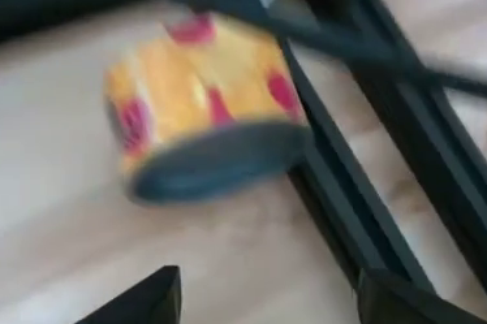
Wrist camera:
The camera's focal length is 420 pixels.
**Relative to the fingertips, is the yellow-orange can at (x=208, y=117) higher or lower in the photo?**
higher

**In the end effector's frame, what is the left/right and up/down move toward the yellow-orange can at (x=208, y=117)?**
left by 0.7 inches, up by 1.6 inches

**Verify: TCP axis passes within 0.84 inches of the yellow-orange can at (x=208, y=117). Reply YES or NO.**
NO

